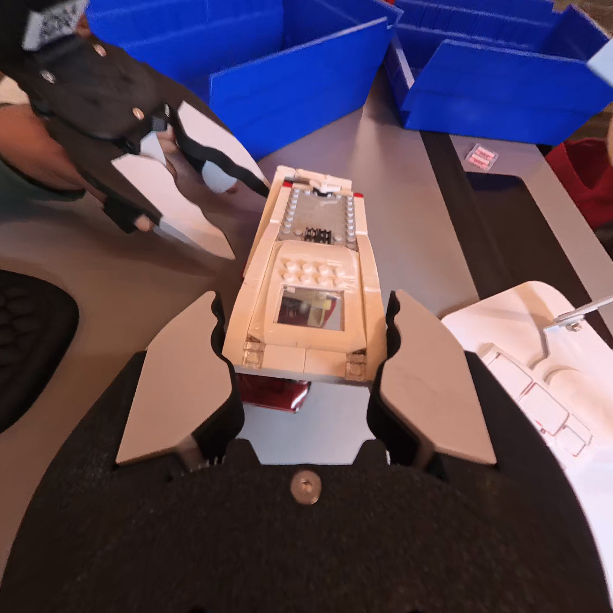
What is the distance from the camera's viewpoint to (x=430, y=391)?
73mm

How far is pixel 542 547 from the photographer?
45 mm

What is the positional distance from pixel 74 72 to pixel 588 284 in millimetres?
496

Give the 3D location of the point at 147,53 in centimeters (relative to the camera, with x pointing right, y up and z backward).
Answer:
(-19.9, 31.7, -32.3)

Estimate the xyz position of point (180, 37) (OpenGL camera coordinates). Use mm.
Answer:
(-164, 350, -334)

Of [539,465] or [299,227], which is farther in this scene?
[299,227]

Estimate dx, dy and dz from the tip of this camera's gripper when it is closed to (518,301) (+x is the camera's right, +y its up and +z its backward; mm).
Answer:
(222, -4, -124)

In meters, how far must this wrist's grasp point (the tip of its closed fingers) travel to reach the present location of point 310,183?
0.100

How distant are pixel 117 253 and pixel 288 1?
457 mm

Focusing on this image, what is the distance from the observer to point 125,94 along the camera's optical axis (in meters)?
0.168

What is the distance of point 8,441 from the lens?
17.2cm

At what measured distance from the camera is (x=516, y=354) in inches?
9.47

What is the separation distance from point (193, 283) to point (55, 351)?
0.109 m

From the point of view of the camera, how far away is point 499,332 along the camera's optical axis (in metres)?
0.249

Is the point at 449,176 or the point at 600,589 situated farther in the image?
the point at 449,176

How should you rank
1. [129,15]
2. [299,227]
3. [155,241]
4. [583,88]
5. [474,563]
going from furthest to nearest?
[583,88] → [129,15] → [155,241] → [299,227] → [474,563]

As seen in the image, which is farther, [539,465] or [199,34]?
[199,34]

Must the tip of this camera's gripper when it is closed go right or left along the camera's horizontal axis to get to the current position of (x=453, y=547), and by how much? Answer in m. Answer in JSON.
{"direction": "right", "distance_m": 0.025}

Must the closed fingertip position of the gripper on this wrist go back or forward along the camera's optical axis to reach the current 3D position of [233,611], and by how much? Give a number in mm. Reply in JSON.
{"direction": "back", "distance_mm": 108}

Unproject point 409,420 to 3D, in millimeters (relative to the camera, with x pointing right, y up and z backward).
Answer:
(26, -29, -66)

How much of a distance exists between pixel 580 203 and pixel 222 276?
1.817 meters

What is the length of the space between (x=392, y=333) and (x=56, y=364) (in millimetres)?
244

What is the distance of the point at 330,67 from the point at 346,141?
85 mm

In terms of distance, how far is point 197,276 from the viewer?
0.242 meters

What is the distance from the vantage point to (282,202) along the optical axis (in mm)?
179

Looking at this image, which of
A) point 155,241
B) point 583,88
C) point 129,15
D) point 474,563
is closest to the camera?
point 474,563

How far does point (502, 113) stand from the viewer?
1.192 feet
